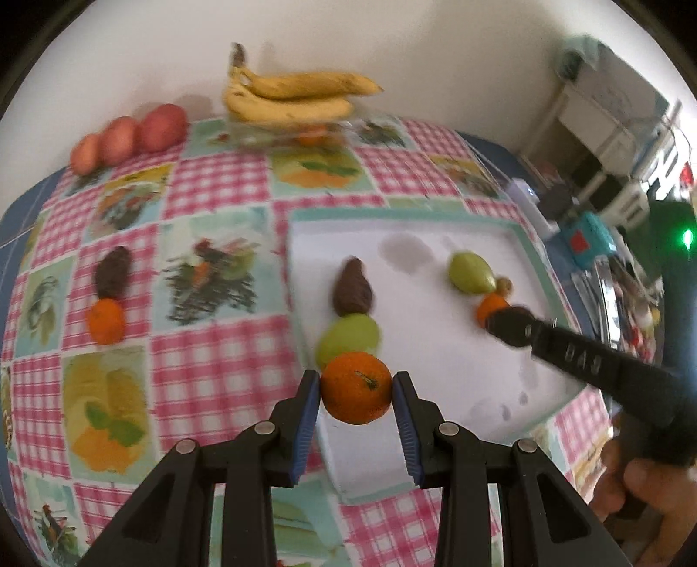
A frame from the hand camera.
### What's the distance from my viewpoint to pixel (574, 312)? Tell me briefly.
Roughly 303 mm.

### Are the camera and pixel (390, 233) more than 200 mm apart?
yep

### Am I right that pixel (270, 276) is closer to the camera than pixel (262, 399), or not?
nope

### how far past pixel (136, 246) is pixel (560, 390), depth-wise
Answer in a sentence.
Depth difference is 35 mm.

